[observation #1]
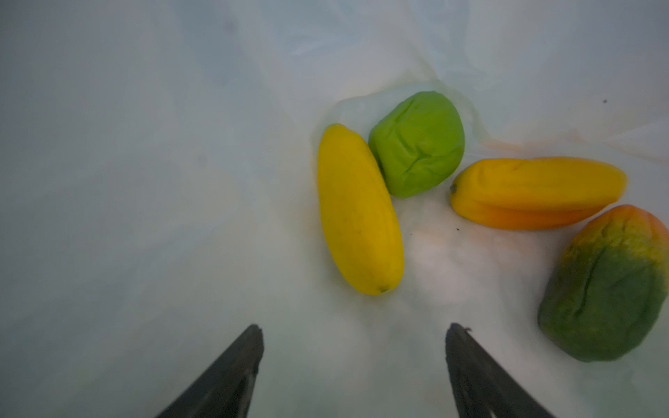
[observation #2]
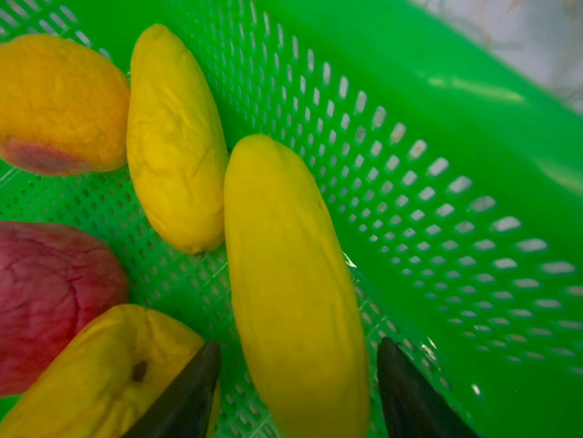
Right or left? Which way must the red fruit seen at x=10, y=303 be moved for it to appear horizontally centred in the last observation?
Right.
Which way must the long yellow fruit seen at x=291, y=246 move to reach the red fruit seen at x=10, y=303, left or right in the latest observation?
Left.
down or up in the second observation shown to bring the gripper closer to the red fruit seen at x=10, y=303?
Up.
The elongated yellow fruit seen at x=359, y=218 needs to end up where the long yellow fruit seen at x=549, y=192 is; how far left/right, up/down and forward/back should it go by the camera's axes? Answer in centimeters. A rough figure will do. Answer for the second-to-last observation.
13 cm right; 2 cm up; 2 cm forward.
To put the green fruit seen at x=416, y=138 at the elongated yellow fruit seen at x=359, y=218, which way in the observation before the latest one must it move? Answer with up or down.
Down.
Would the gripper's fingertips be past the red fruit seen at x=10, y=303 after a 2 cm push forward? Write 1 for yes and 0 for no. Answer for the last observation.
1
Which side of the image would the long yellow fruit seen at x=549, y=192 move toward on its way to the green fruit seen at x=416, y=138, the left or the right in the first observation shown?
Left.
